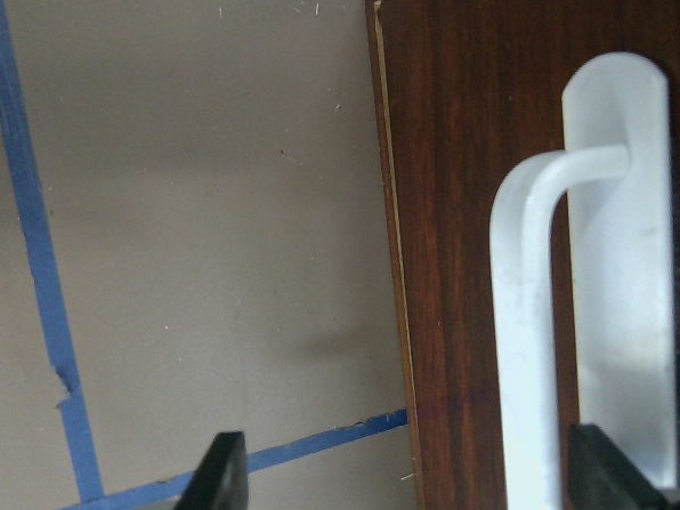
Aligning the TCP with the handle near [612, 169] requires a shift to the right.
